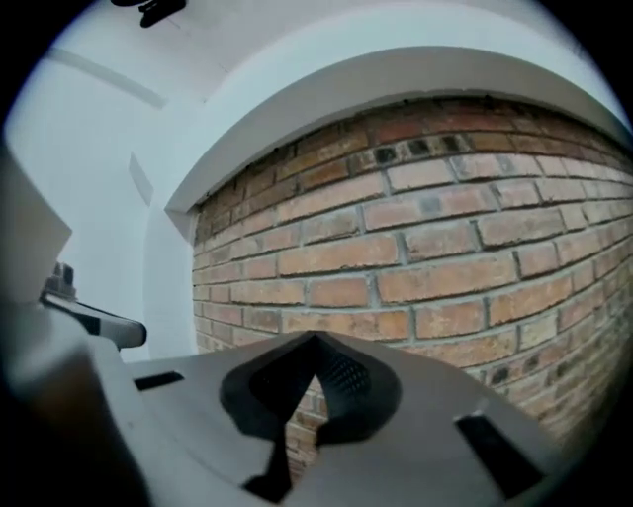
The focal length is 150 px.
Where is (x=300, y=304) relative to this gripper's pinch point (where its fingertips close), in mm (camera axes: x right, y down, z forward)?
(-24, 41, 165)

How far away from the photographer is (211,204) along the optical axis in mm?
497

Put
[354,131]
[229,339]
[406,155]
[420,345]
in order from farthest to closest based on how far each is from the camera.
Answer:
[229,339] > [354,131] > [406,155] > [420,345]

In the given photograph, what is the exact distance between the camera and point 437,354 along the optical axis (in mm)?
160

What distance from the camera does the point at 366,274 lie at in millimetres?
227

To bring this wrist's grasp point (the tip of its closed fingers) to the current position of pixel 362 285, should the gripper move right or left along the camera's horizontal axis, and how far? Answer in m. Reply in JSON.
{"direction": "right", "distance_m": 0.079}

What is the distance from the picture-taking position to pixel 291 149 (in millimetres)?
340

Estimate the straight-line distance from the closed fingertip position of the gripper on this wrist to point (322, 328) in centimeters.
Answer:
15.8

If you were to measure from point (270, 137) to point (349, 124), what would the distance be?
0.18 metres

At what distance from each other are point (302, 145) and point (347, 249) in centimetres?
29.1

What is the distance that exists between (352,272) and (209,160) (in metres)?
0.44

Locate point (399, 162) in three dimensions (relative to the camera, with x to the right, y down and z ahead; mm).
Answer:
(146, -163, 222)

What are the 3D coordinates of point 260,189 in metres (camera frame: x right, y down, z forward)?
(-0.150, -0.174, 0.368)

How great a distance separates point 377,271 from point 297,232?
6.65 inches

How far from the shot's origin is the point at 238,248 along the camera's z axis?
0.38 m

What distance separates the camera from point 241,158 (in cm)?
32.6

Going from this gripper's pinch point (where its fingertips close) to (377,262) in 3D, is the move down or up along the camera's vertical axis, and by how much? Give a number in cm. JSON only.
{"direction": "up", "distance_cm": 4.0}

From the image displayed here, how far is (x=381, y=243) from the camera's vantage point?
22.3 cm

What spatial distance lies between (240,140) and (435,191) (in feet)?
1.32

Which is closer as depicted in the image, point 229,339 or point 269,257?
point 269,257

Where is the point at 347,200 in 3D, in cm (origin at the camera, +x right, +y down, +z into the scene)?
(5.5, -9.7, 25.7)

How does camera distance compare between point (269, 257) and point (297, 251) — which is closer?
point (297, 251)

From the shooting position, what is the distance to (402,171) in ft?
0.72

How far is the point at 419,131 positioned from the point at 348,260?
29.3cm

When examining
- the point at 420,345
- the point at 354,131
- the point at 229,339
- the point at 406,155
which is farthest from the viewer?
the point at 229,339

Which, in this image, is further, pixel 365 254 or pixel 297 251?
pixel 297 251

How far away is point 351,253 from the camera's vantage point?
243mm
